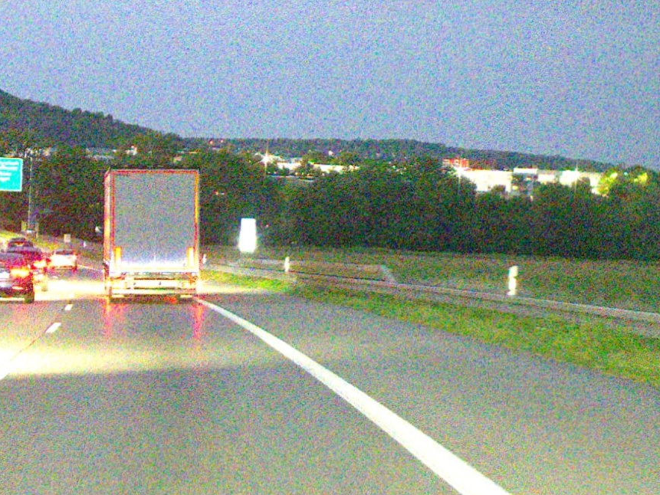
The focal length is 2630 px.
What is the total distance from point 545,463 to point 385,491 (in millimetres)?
2457

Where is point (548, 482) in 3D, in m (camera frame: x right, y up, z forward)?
(1.44, -1.54, 17.36)

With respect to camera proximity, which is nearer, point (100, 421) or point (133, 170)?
point (100, 421)

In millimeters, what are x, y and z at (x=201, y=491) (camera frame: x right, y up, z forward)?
(-814, -1533, 16545)

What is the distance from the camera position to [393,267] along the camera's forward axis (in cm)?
7164

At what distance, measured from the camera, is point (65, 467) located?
18427 mm

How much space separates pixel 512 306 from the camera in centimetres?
4878

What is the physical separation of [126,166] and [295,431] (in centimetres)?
5146

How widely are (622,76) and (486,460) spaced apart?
44.5 ft

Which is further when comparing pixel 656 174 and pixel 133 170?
pixel 133 170

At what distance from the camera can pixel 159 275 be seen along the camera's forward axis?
2885 inches

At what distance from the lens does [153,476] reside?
17577mm

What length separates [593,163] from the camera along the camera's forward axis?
3181 centimetres

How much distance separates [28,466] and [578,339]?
2098 cm

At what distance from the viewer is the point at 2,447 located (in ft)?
65.4

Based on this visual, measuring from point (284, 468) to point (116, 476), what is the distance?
1.34m

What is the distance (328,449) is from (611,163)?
1248 centimetres

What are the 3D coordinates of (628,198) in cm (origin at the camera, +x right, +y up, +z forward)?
(363, 58, 3210)

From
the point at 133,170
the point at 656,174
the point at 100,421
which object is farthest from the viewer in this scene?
the point at 133,170

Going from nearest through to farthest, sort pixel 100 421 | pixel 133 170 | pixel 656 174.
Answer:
1. pixel 100 421
2. pixel 656 174
3. pixel 133 170

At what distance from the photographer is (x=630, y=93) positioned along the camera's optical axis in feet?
105

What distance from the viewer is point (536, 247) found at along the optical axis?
1853 inches
